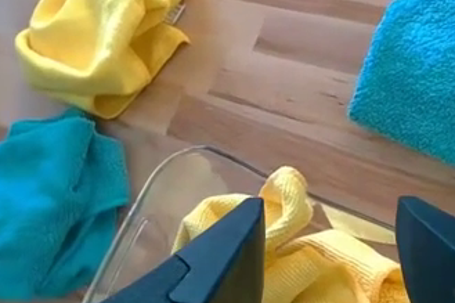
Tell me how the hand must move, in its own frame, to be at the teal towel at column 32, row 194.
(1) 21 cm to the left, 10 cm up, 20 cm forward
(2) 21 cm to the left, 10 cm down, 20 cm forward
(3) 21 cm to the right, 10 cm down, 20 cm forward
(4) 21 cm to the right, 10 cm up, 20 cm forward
2
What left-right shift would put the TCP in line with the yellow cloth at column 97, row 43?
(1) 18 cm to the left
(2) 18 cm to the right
1
